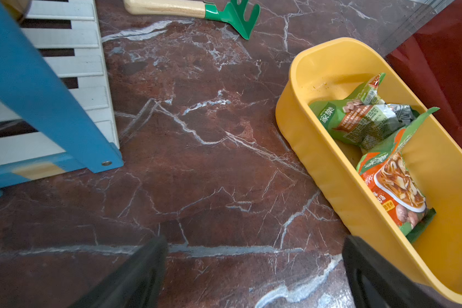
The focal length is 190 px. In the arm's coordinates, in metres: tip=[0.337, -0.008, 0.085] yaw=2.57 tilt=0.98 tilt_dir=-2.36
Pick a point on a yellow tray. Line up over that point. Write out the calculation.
Yellow tray: at (305, 137)
Where the gripper would land: (227, 245)
Gap right in the image ≈ 0.061 m
Gap up in the image ≈ 0.086 m
Image right, in the arm's axes = (cos(yaw), sin(yaw)) = (cos(2.57), sin(2.57)) = (-0.841, 0.541)
Image up, in the arm's axes = (-sin(yaw), cos(yaw)) = (-0.541, -0.841)
Move = gap right × image right + gap up × image up = 0.061 × (-0.841, 0.541) + 0.086 × (-0.541, -0.841) = (-0.098, -0.039) m
New position = tip + move = (0.337, -0.008) + (-0.098, -0.039) = (0.239, -0.047) m
Length of the move = √((-0.098)² + (-0.039)²) = 0.105 m
Lined up before moving (within 0.02 m)? 0.105 ≥ 0.02, so no
